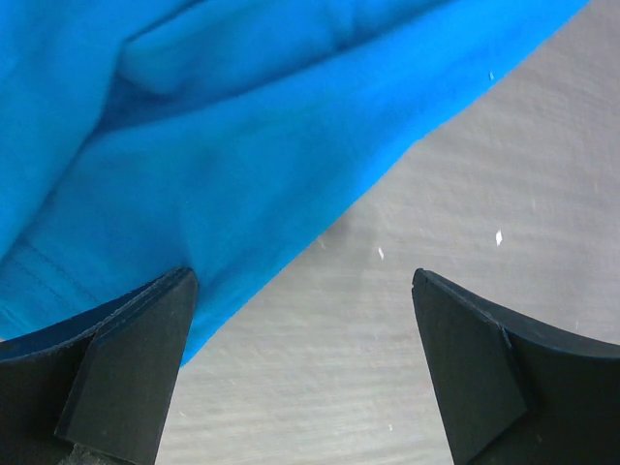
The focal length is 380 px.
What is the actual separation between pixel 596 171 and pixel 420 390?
17.3cm

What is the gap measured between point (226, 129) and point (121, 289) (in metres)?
0.068

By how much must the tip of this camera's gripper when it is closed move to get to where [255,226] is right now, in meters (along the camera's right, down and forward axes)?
(-0.020, -0.022, 0.009)

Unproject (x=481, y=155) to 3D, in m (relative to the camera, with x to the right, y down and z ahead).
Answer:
(0.087, -0.040, 0.192)

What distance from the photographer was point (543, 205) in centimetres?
22.3

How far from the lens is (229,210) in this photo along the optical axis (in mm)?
149

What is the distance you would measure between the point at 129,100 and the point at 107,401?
8.8 cm

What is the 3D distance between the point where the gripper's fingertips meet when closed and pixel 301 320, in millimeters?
39

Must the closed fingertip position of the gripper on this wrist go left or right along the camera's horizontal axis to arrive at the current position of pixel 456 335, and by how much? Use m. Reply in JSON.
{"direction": "right", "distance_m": 0.045}

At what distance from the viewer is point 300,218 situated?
0.531 feet

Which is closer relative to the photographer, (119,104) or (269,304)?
(119,104)

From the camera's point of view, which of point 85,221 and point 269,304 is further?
point 269,304

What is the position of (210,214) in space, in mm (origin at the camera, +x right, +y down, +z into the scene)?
(-38, -8, 143)

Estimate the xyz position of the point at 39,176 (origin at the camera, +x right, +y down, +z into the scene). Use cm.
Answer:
(-8.2, -1.7, 11.4)

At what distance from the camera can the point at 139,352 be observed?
10.2 centimetres

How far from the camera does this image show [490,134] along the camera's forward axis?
189mm

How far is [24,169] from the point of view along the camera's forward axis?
11.2 centimetres

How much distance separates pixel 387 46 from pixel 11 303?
0.527 feet

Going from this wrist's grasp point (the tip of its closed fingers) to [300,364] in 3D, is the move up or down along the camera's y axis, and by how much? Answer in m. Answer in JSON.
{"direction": "down", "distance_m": 0.047}

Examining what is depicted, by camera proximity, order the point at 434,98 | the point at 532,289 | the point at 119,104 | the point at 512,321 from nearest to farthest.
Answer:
the point at 512,321 → the point at 119,104 → the point at 434,98 → the point at 532,289

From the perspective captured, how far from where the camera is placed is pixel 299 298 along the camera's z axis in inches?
6.98

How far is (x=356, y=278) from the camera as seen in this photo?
7.33 inches

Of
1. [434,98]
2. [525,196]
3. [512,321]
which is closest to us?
[512,321]

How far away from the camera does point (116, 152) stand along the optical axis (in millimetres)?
121

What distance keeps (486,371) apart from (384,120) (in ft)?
0.336

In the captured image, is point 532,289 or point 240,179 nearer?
point 240,179

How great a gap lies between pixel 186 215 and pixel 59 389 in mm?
77
